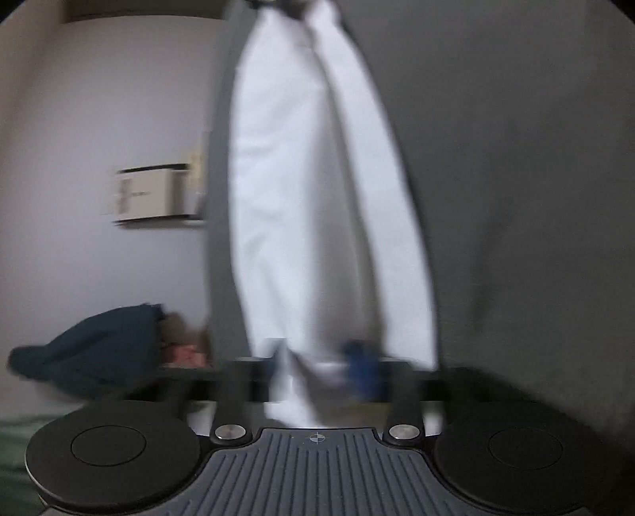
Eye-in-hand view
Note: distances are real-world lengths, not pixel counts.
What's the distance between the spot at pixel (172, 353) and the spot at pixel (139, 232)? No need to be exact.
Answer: approx. 0.7 meters
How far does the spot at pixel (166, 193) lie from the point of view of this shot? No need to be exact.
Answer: approx. 1.5 meters
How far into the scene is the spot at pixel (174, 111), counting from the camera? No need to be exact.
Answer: approx. 1.6 meters
